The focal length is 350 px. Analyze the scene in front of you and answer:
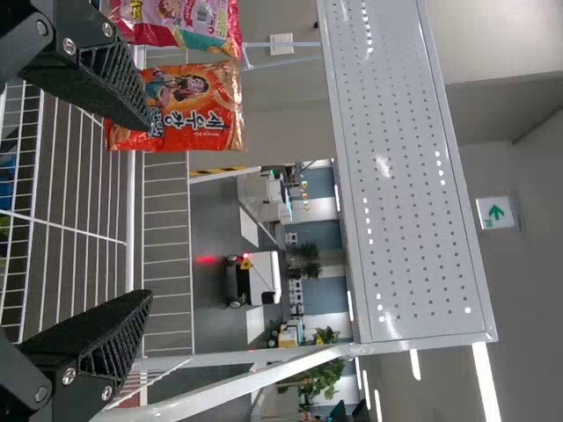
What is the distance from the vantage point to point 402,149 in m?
0.554

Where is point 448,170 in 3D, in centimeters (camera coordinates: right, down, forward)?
(25.6, -6.0, 54.3)

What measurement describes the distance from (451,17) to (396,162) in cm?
160.5

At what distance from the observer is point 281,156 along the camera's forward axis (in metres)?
2.218

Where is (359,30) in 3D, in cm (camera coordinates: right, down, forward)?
(13.1, -31.7, 60.9)

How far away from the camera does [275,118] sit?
5.833 feet

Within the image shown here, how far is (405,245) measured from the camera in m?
0.518

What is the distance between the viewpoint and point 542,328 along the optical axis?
215.5 cm

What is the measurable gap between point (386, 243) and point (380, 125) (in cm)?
19.4

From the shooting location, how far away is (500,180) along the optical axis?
7.733 ft

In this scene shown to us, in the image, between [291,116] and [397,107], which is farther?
[291,116]

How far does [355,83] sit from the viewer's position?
58.5cm

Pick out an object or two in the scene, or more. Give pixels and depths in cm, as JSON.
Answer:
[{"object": "perforated panel", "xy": [405, 176], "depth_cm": 54.3}]

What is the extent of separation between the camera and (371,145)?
1.831 ft

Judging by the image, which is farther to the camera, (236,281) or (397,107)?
(236,281)

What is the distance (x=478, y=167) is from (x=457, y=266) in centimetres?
218.7

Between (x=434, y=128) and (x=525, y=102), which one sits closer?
(x=434, y=128)

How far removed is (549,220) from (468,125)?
771mm
